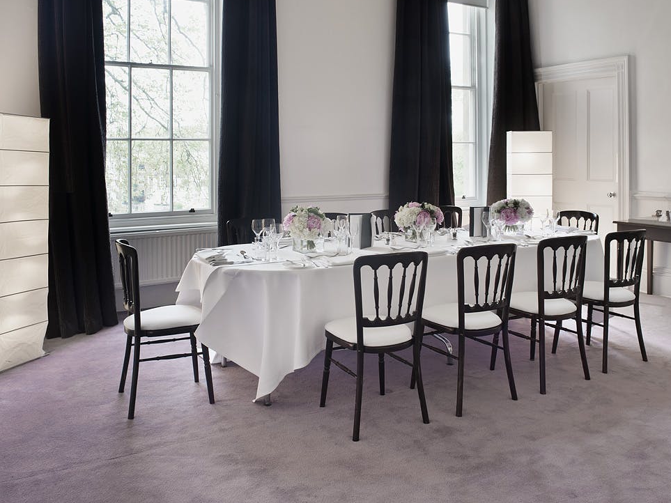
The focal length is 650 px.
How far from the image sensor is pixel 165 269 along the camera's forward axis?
613 cm

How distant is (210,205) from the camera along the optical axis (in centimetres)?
650

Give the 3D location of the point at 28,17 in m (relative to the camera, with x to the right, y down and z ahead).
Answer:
(-2.50, -1.91, 5.32)

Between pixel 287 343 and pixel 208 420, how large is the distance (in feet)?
1.95

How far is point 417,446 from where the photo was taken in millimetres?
3182

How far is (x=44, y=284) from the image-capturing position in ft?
15.9

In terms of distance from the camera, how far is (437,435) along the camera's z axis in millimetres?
3310

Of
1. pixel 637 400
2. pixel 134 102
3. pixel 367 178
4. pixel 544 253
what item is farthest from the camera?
pixel 367 178

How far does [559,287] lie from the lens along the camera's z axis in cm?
474

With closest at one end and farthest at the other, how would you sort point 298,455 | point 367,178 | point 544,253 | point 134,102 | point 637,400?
point 298,455, point 637,400, point 544,253, point 134,102, point 367,178

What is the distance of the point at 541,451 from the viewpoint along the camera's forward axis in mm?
3106

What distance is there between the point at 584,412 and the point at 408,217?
64.4 inches

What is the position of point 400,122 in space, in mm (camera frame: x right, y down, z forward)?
(721, -1428, 7156)

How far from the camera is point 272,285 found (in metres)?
3.62

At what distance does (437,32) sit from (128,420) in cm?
556

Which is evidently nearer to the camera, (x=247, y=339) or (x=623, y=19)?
(x=247, y=339)

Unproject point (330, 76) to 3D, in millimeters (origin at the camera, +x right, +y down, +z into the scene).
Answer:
(-51, -1849, 6813)

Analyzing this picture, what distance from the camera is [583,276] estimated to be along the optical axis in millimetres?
3977

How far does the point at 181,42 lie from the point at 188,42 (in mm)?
70

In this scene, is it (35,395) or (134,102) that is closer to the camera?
(35,395)

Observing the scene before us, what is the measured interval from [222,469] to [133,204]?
3727mm

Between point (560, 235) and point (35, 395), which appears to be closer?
point (35, 395)

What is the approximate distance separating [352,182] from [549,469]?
456cm
